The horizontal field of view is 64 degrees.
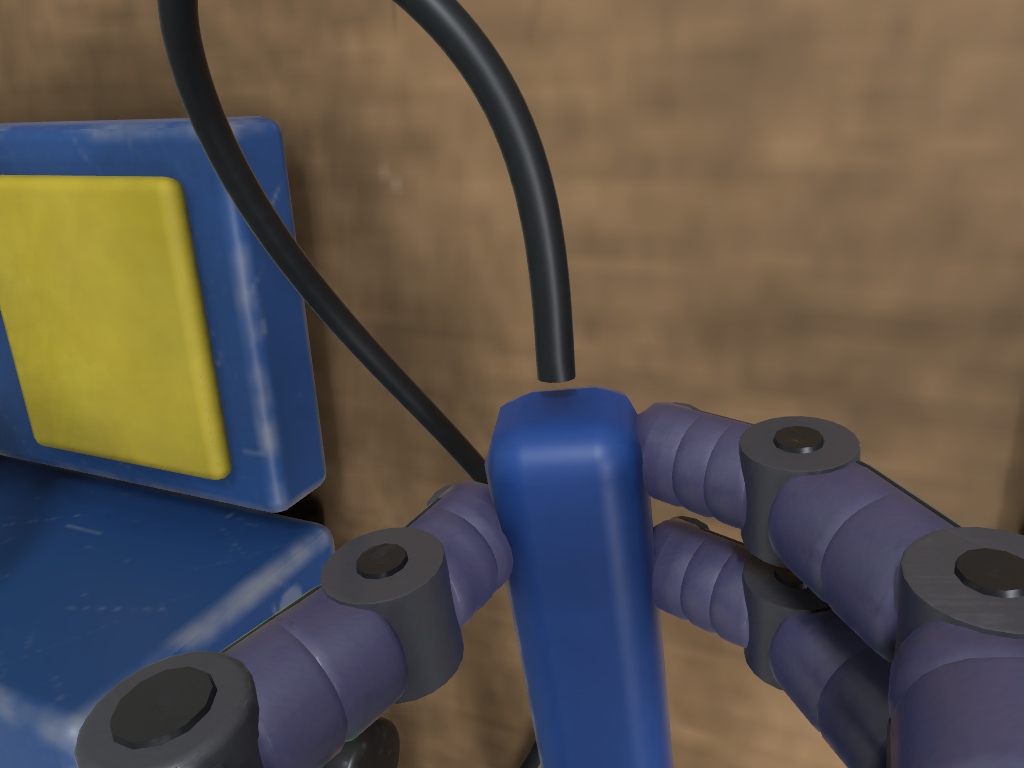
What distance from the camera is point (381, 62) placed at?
0.168 metres

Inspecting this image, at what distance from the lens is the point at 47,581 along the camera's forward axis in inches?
7.14

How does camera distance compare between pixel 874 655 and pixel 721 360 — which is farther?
pixel 721 360

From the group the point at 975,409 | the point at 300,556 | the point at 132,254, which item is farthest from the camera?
the point at 300,556

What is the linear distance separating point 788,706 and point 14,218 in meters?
0.198

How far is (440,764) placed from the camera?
23.3 cm

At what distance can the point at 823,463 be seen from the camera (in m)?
0.072

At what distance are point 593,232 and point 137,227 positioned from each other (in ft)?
0.295

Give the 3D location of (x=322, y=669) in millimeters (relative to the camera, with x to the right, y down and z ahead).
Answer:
(-16, 24, 69)

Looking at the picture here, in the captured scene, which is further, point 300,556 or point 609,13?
point 300,556

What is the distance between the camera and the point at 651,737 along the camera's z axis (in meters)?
0.098

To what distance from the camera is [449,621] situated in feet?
0.260

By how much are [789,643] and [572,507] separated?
24 millimetres

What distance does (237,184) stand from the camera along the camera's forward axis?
10.1 cm

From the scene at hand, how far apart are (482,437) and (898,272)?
93 mm

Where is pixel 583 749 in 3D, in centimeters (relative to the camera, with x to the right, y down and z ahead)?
(0.9, 4.4, 9.8)

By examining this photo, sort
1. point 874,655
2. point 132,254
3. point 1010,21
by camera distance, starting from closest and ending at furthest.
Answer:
1. point 874,655
2. point 1010,21
3. point 132,254

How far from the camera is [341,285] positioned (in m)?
0.191

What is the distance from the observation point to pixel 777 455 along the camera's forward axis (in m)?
0.074

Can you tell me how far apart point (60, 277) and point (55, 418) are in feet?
0.121

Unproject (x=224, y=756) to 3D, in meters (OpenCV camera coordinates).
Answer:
(-0.021, 0.028, 0.061)

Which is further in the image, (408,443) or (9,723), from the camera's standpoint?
(408,443)

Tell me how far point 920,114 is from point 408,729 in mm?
198
